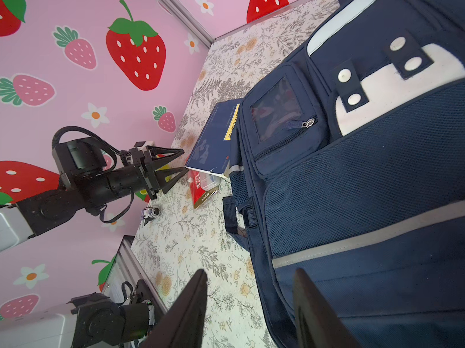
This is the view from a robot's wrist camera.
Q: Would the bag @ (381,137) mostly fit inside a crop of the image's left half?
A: No.
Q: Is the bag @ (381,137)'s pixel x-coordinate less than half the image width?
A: No.
